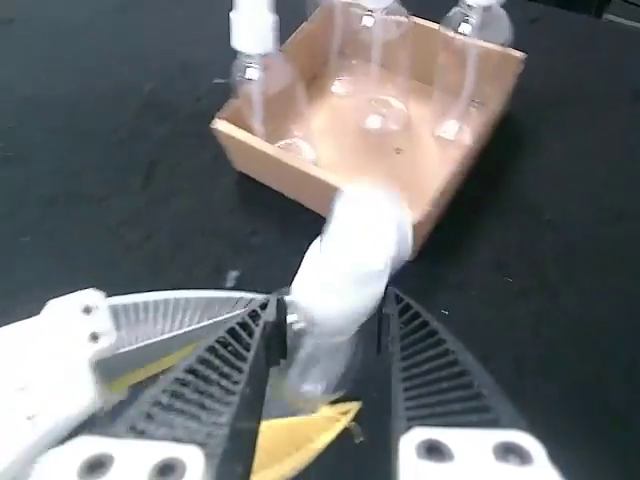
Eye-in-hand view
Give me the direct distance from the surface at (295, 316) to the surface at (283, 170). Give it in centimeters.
Roughly 17.1 cm.
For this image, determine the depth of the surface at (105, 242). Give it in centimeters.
Roughly 32.8 cm.
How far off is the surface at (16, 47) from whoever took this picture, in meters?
Roughly 0.435 m.
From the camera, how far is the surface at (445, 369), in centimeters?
Roughly 9.7 cm.
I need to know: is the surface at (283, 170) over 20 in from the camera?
Nope.
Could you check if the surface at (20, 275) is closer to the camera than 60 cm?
Yep.
